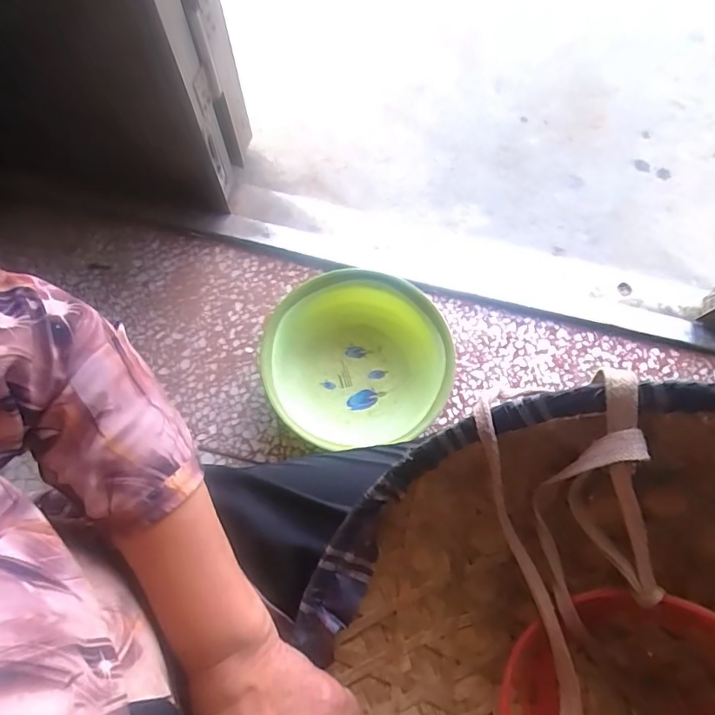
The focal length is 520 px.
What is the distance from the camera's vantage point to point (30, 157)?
1.04m

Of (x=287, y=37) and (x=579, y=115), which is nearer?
(x=287, y=37)

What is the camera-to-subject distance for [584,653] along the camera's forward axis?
395 mm

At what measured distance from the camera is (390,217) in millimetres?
964

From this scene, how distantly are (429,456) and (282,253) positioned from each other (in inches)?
25.08

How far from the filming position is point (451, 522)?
35.9 centimetres

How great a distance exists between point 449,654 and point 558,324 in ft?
2.06

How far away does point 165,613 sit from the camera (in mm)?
320

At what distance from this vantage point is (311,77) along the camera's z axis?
0.86 m

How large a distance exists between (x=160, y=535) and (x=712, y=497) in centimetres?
32.6

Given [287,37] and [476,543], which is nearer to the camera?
[476,543]

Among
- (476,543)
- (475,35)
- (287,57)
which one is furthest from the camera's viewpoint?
(475,35)

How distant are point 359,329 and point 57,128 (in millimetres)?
655

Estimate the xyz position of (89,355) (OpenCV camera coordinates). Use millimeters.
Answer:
(-156, -1, 305)

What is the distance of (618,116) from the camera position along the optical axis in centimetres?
108.1

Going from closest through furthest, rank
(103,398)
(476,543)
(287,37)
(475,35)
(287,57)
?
(103,398) < (476,543) < (287,37) < (287,57) < (475,35)

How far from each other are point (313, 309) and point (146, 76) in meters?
0.38

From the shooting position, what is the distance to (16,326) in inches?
10.58

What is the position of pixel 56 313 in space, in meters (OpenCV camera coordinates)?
(-0.171, -0.025, 0.297)

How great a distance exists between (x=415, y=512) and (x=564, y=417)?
0.12 meters

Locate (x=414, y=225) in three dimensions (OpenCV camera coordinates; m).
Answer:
(0.104, -0.240, 0.953)

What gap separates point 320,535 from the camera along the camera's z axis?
1.219ft

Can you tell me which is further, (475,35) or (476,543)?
(475,35)
